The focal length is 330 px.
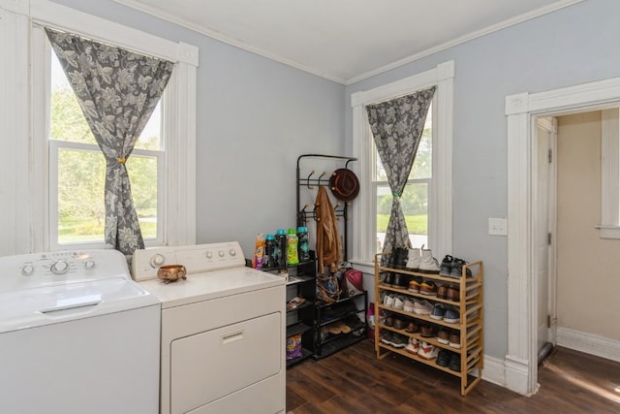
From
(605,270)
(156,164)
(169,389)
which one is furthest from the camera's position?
(605,270)

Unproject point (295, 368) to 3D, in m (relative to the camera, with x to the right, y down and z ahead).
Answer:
(-0.11, 1.26, 2.53)

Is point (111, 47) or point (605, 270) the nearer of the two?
point (111, 47)

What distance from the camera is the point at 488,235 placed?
239cm

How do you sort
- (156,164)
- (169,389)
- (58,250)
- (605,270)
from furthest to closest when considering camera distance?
(605,270)
(156,164)
(58,250)
(169,389)

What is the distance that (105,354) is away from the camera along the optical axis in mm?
1267

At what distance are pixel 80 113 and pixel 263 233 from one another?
58.4 inches

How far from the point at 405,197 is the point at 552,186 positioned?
1.33 metres

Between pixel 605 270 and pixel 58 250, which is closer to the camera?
pixel 58 250

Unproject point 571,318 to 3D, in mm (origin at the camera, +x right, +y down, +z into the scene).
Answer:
(2337, 997, 2916)

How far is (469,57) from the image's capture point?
2.49 meters

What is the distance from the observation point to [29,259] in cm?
160

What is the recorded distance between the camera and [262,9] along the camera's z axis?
2.16m

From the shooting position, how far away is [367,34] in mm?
2480

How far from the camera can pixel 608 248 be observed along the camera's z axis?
8.93 ft

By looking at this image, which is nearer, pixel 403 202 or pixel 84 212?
pixel 84 212

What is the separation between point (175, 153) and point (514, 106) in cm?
237

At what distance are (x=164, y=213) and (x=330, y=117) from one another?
1.86 metres

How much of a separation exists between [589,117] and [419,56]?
1.57 meters

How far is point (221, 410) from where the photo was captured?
5.30 ft

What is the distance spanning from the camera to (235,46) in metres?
2.58

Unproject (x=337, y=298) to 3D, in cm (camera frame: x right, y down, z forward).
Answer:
(24, 80, 288)

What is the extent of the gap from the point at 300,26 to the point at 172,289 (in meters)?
1.98
